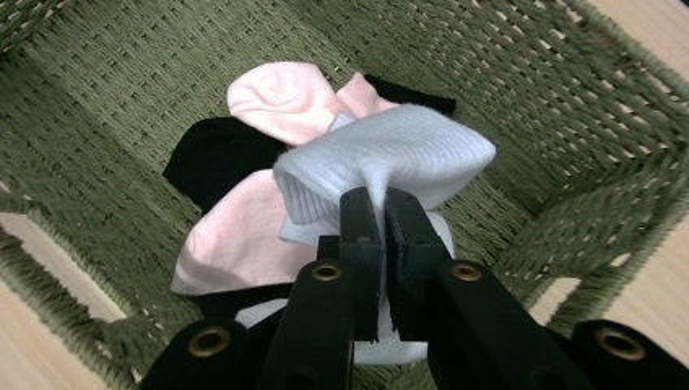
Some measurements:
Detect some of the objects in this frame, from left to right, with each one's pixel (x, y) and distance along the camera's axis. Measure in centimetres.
black sock: [215, 155], 25.3 cm
pink sock: [236, 246], 22.7 cm
pink sock: [293, 103], 26.1 cm
pink sock: [358, 98], 24.7 cm
black sock: [392, 91], 26.1 cm
green woven basket: [589, 174], 23.5 cm

